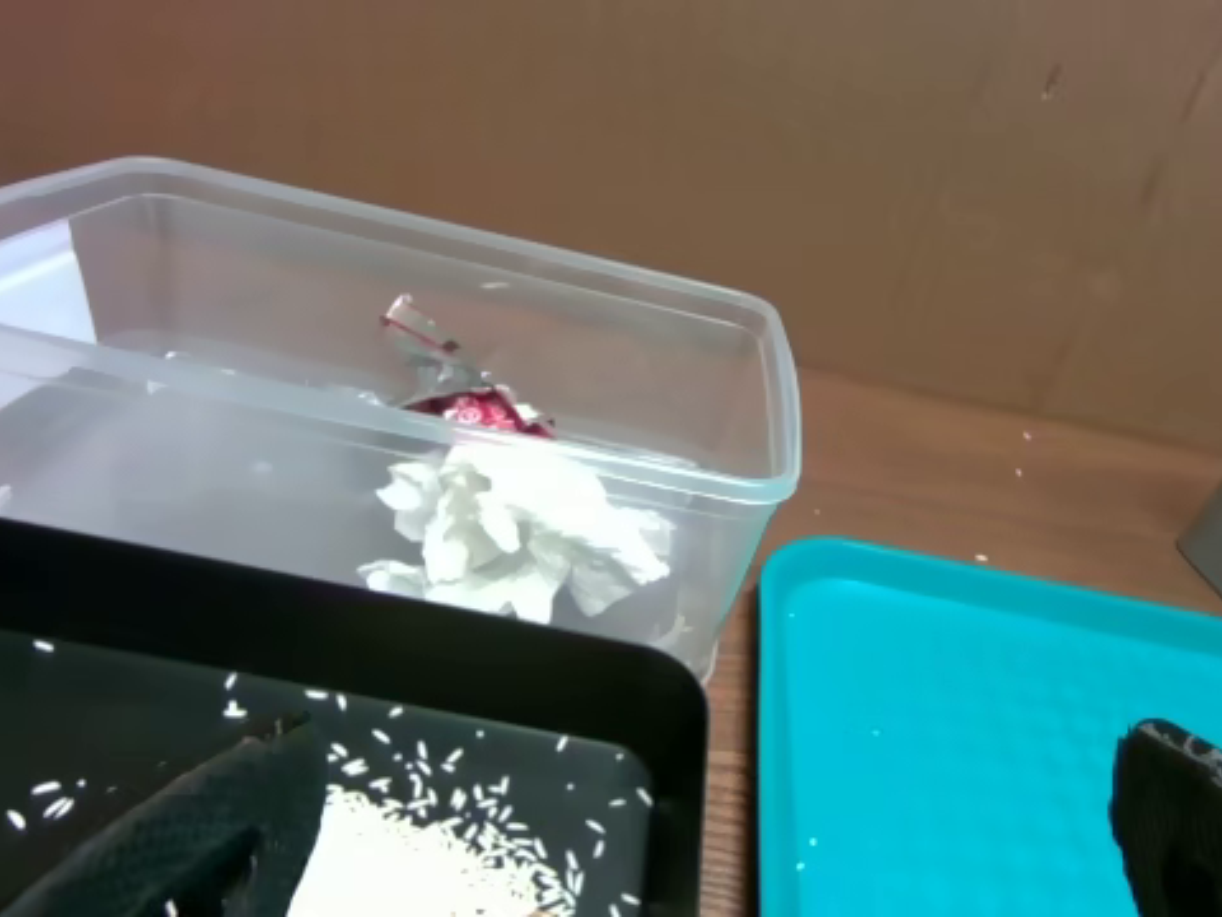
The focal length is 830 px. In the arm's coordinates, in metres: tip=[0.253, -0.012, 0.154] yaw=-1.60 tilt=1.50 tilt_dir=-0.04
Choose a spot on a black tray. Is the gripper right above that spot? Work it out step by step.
Black tray: at (85, 711)
Going straight down, the gripper lands: below the image
Gap right in the image ~ -0.161 m
Gap up in the image ~ 0.112 m
Image right, in the arm's axes = (cos(yaw), sin(yaw)) = (cos(-1.60), sin(-1.60)) = (-0.029, -1.000)
Image up, in the arm's axes = (-sin(yaw), cos(yaw)) = (1.000, -0.029)
Move = gap right * image right + gap up * image up = -0.161 * (-0.029, -1.000) + 0.112 * (1.000, -0.029) = (0.117, 0.158) m
Goal = tip + move = (0.253, -0.012) + (0.117, 0.158) = (0.370, 0.146) m
Length of the move = sqrt(0.117**2 + 0.158**2) = 0.197 m
Lined up (within 0.02 m)? 0.197 >= 0.02, so no
